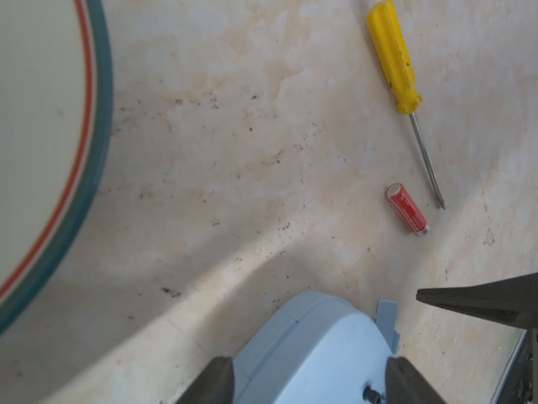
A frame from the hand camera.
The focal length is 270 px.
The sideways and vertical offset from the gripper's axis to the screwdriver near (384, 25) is 2 in right and 4 in up.
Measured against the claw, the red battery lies right.
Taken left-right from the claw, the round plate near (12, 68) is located 3 in left.
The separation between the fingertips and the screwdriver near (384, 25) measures 7 in.
